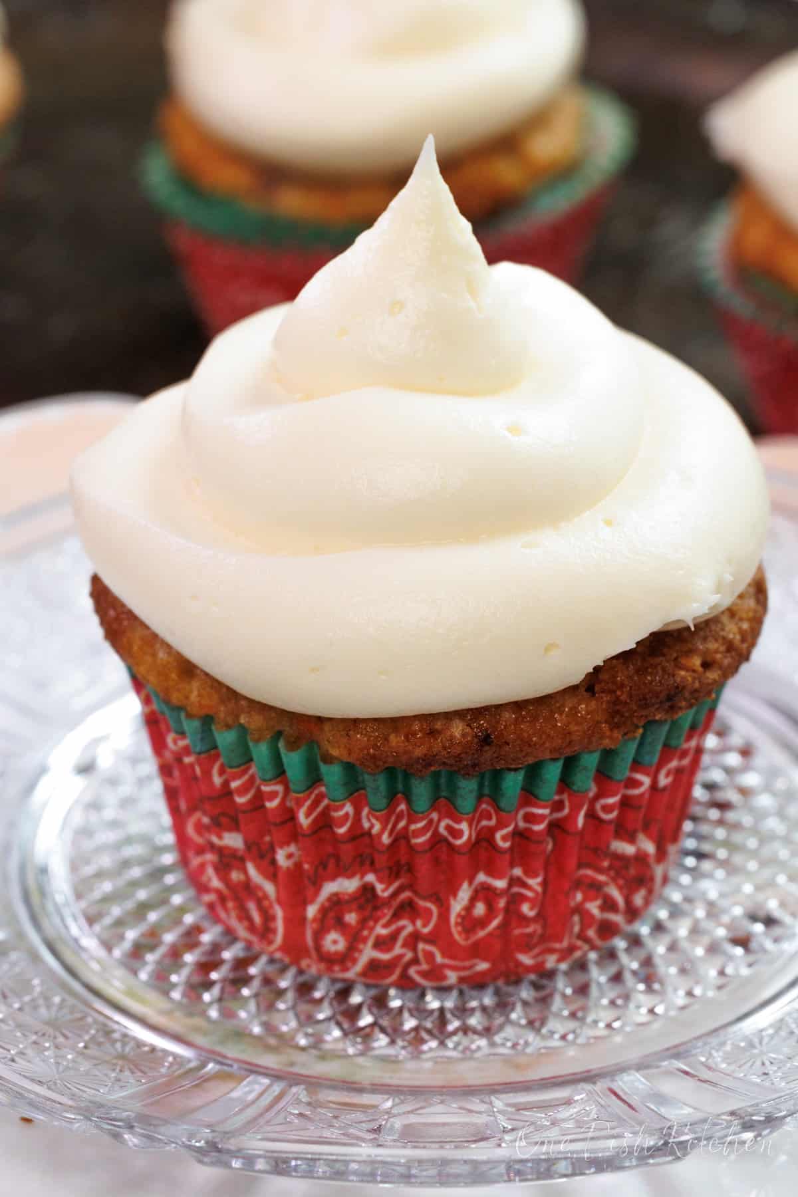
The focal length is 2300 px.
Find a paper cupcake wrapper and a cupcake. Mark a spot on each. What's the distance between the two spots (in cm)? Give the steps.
Paper cupcake wrapper: pixel (425, 851), depth: about 25.3 cm
Cupcake: pixel (426, 610), depth: about 23.1 cm
Gap across the image: about 2.7 cm
Depth gap = 25.3 - 23.1 = 2.2 cm
Total distance = sqrt(gap across the image^2 + depth gap^2) = sqrt(2.7^2 + 2.2^2) = 3.5 cm
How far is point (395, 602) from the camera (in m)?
0.231
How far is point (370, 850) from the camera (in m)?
0.255
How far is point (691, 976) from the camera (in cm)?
25.8
